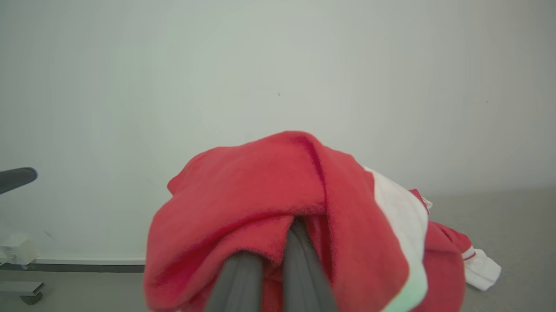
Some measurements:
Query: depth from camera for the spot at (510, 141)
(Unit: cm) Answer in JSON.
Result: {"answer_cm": 56.0}
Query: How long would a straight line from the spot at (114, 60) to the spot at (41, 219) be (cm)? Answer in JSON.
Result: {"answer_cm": 66.2}
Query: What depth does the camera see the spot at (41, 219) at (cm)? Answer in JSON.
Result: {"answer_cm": 72.4}
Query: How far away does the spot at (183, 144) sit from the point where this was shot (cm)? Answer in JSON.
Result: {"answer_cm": 60.8}
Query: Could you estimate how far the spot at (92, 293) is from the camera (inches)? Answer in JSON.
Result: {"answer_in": 28.3}
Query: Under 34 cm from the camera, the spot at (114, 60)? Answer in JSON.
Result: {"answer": false}
